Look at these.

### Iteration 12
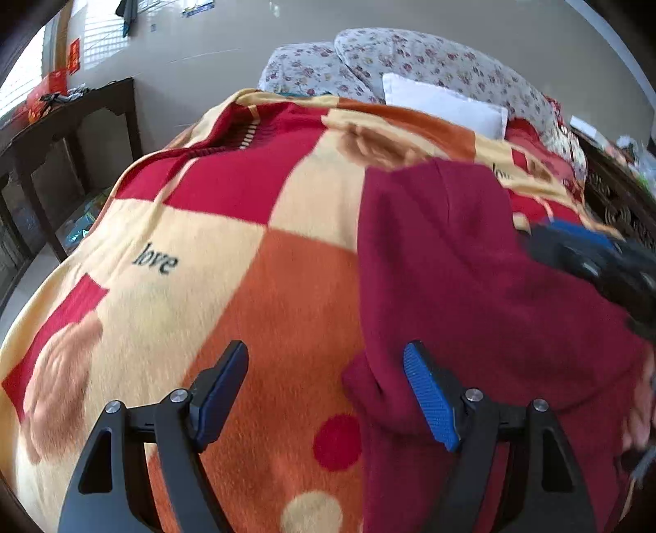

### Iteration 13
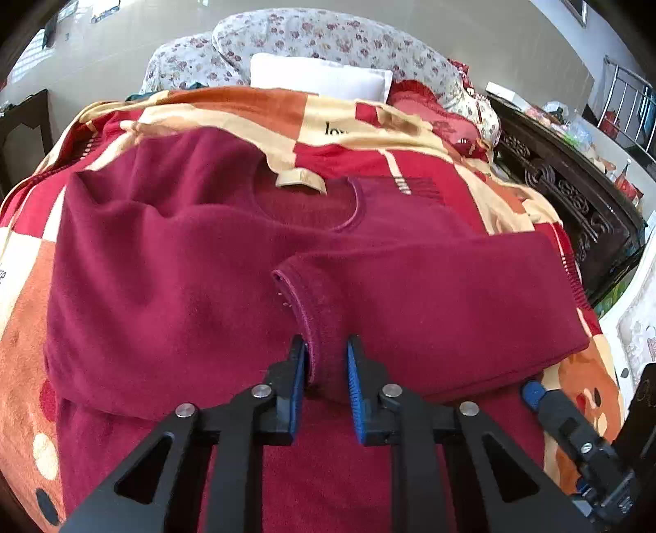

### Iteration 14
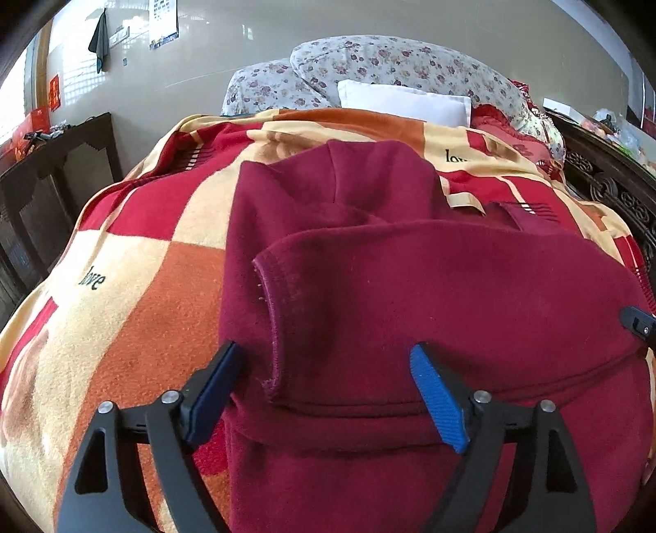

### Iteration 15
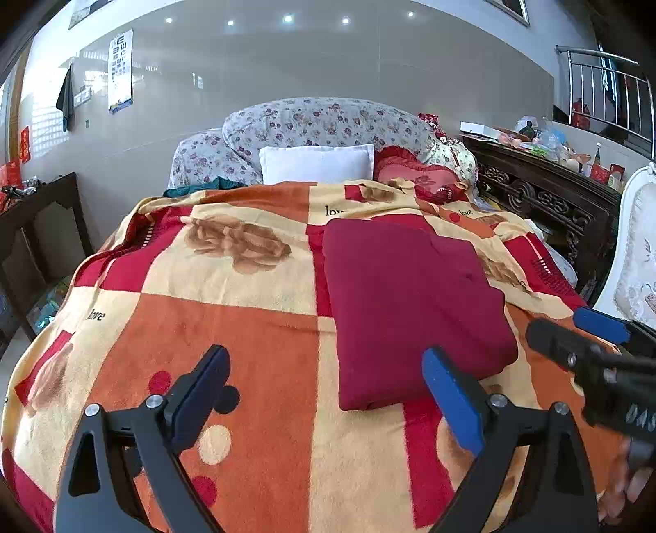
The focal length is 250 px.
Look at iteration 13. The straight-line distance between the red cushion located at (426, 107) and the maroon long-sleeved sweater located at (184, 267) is 84cm.
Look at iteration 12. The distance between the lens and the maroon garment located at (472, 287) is 13cm.
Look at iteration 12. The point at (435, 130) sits 34cm from the camera.
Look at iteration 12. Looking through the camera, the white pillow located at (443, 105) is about 53cm away.
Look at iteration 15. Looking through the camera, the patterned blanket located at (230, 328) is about 27cm away.
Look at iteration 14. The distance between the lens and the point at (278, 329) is 10cm.
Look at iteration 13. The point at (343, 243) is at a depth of 16cm.
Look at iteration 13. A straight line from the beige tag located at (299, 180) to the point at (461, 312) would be 17cm long.
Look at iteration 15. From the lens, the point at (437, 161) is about 92cm away.
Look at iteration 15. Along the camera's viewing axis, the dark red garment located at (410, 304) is 22cm out.
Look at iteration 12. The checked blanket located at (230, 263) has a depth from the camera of 16cm.
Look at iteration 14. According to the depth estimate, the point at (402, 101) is 55cm from the camera.
